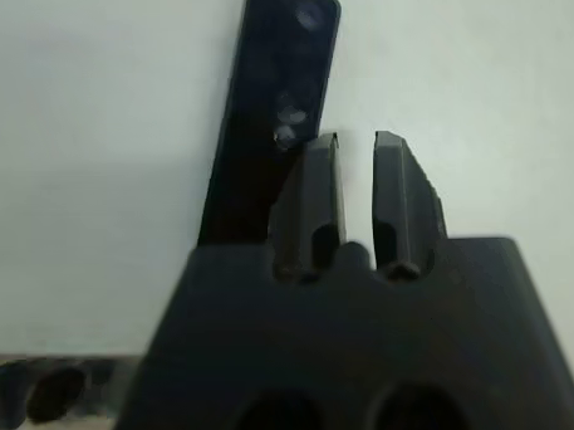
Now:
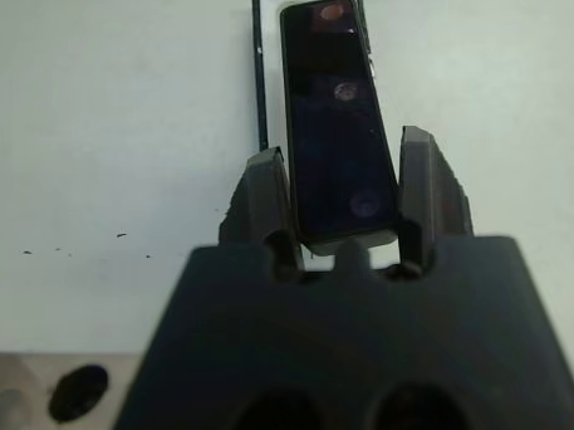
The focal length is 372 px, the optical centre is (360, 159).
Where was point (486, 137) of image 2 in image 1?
out of view
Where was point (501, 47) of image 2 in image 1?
out of view
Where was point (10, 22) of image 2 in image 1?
out of view
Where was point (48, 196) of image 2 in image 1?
out of view
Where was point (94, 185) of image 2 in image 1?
out of view
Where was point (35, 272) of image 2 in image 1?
out of view
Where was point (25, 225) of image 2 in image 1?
out of view
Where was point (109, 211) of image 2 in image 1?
out of view
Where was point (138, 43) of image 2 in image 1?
out of view
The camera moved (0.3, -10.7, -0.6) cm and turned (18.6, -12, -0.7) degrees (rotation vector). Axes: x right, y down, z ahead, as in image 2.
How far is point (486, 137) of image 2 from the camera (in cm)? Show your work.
In image 1: out of view, so can't triangulate
Estimated depth ≈ 18.1 cm
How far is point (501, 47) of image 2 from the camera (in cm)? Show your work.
In image 1: out of view, so can't triangulate
Estimated depth ≈ 19.6 cm
